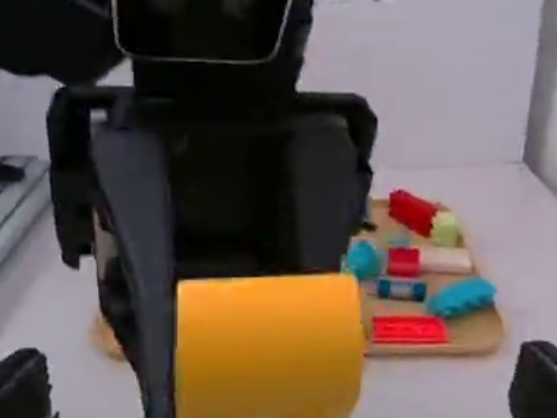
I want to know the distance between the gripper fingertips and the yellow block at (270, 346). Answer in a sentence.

I estimate 0.6 cm.

